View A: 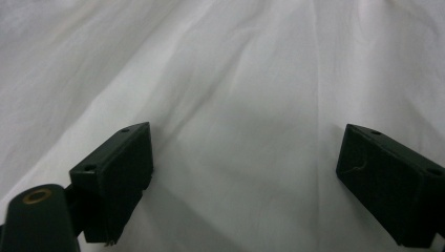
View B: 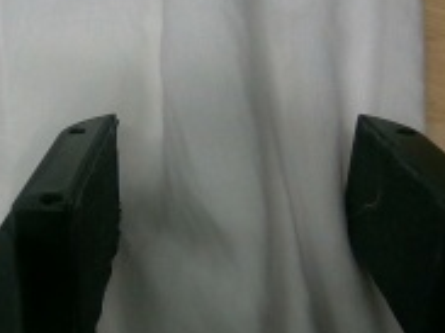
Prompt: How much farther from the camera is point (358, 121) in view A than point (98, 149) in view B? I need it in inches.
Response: 1.8 in

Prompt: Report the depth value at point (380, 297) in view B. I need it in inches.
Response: 4.1 in

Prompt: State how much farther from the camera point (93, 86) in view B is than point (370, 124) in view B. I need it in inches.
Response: 1.2 in

